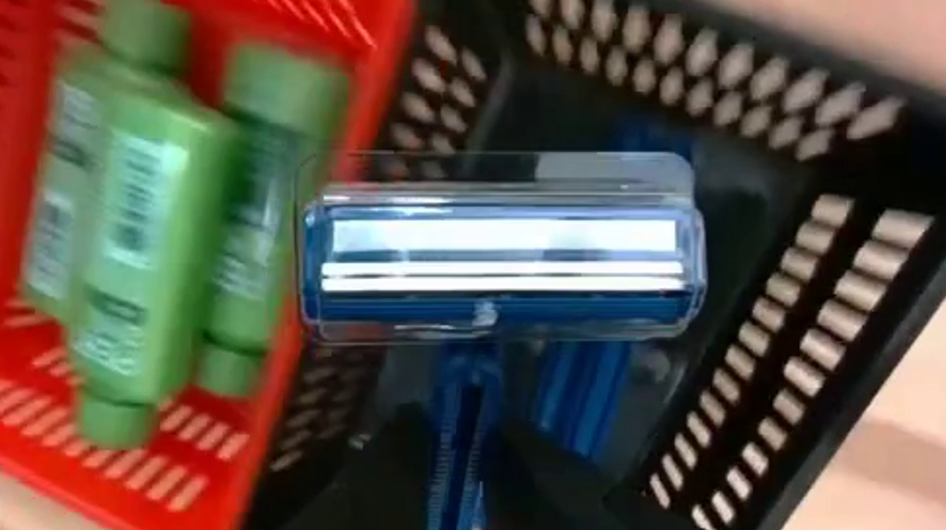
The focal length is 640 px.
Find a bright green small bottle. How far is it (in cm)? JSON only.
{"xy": [168, 151], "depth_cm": 15.0}
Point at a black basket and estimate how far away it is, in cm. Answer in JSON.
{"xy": [874, 174], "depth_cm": 13.4}
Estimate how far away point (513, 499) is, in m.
0.090
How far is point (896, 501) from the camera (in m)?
0.176
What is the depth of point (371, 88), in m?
0.126
